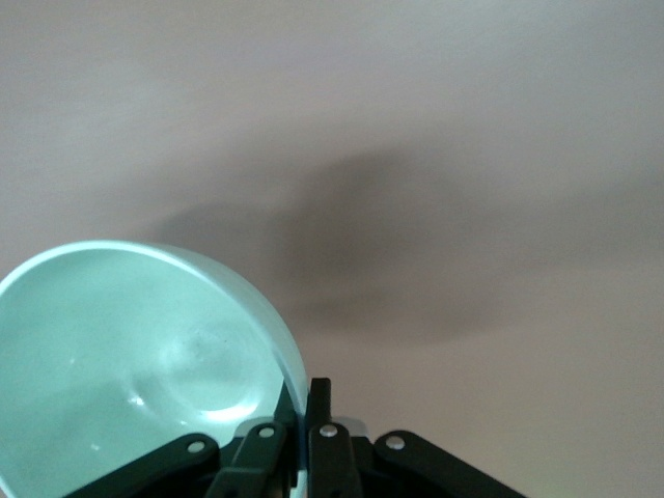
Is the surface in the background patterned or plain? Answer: The background surface is plain, with only soft shadows across it.
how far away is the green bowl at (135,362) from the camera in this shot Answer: 183 mm
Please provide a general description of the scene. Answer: A black gripper with visible metal screws reaches in from the bottom edge and holds the rim of a pale green, glossy bowl at the lower left. The rest of the view is a plain, light greyish surface with soft, dark shadows near the centre.
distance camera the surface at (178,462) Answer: 102 mm
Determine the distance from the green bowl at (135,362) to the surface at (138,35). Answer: 177 mm
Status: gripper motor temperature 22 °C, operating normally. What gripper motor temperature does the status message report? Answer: 22 °C
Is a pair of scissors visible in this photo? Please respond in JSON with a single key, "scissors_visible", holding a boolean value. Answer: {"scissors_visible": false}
